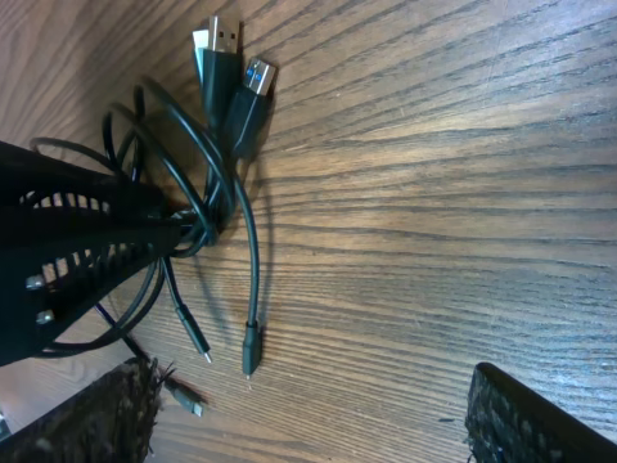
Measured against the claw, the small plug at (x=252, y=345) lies left.
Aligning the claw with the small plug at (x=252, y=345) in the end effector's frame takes 37 mm left and 81 mm down.
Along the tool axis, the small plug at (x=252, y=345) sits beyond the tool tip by 108 mm.
